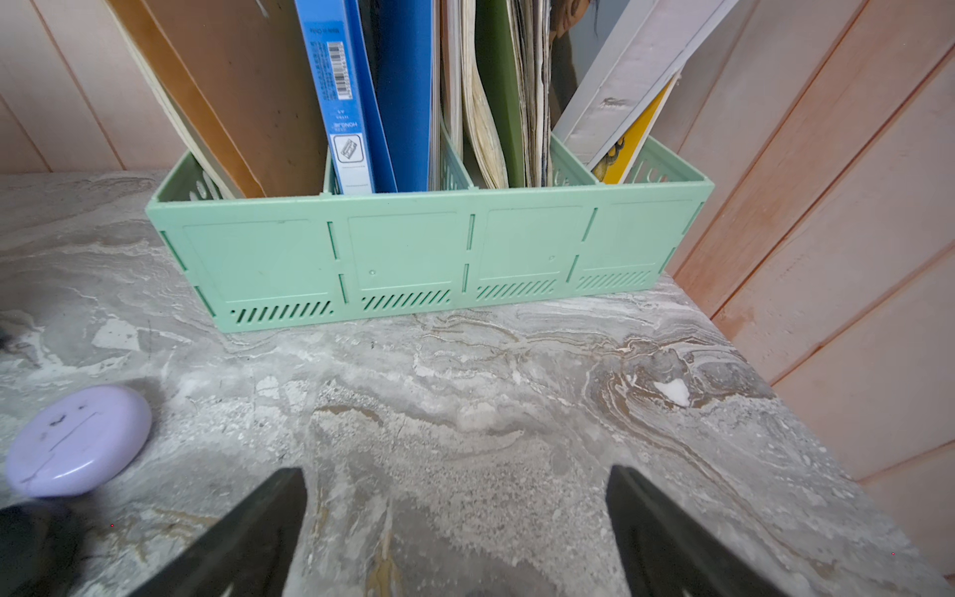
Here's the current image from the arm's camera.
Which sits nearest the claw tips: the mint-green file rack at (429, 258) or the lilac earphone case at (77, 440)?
The mint-green file rack is nearest.
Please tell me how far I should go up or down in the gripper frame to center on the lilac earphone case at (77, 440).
Shift 39 mm down.
